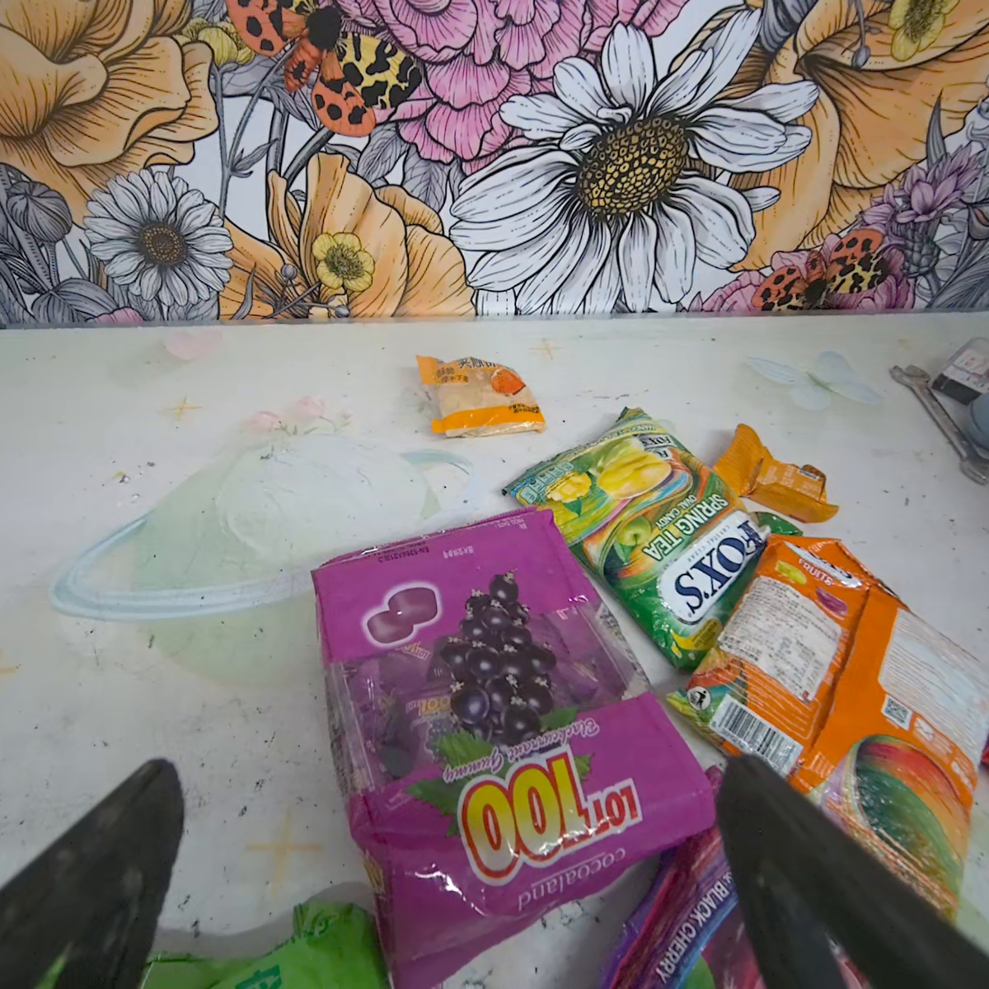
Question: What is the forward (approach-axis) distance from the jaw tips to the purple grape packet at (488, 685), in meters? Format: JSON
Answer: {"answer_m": 0.109}

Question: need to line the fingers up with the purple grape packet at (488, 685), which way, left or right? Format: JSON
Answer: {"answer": "right"}

